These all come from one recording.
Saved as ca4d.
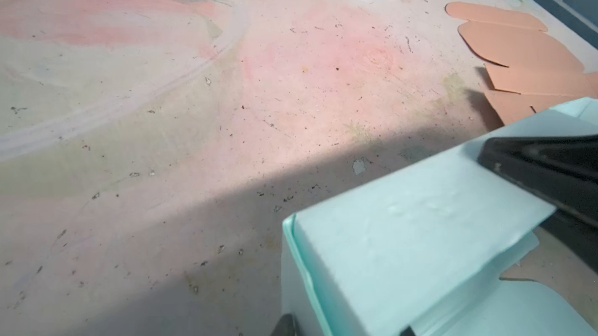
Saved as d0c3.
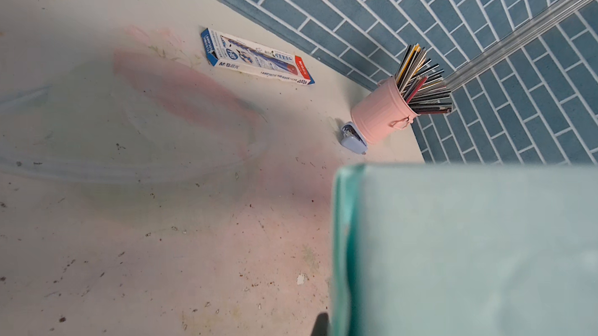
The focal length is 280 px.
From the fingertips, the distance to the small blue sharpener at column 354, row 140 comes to seventeen inches.
